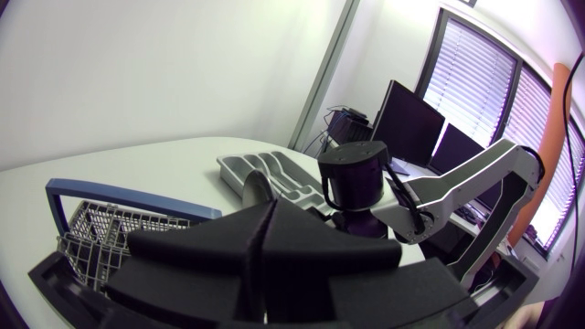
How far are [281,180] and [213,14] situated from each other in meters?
0.627

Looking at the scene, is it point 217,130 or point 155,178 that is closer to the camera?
point 155,178

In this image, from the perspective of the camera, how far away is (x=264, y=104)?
1.051m

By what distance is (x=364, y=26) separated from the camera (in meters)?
1.606

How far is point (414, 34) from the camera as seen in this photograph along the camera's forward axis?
163.9 cm

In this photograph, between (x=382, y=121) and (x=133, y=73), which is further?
(x=382, y=121)

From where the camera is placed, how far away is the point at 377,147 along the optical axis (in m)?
0.189

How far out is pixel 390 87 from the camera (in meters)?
1.074

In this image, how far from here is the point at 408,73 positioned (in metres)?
1.781

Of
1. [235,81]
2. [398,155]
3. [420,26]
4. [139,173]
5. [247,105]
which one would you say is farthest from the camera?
[420,26]

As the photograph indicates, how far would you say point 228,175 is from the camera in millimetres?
560

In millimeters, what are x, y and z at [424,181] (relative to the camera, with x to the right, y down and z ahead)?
(180, 41, 219)

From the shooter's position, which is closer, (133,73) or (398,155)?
(133,73)

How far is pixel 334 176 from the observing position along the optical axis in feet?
0.645

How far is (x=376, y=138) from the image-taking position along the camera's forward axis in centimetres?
117.7

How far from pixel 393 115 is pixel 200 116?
107.5 cm

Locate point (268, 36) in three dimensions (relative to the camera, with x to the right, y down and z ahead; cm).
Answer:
(-6.9, -50.2, 82.3)

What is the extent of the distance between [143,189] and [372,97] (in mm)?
2102

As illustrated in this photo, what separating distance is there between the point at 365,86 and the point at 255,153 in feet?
5.674

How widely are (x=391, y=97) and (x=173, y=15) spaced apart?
116.5 cm

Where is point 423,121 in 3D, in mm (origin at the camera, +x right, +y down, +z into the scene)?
(982, -197, 1211)

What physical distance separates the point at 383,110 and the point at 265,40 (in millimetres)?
772

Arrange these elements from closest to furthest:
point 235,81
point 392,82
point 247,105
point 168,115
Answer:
point 168,115 < point 235,81 < point 247,105 < point 392,82
